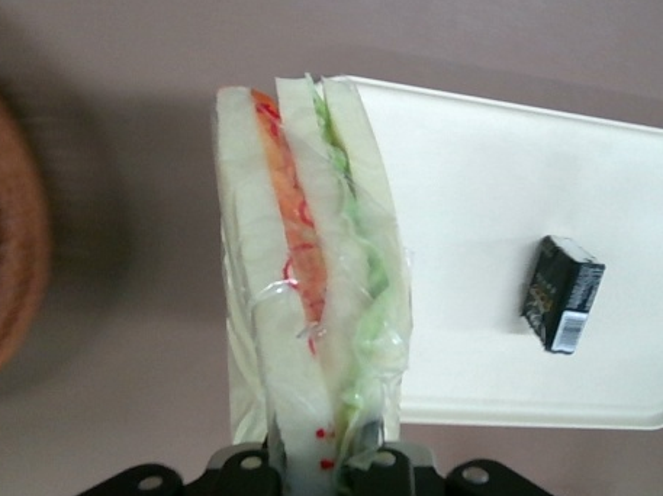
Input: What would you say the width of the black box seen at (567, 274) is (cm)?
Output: around 5.2 centimetres
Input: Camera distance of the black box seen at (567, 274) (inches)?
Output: around 15.7 inches
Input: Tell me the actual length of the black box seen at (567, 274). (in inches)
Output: around 3.1 inches
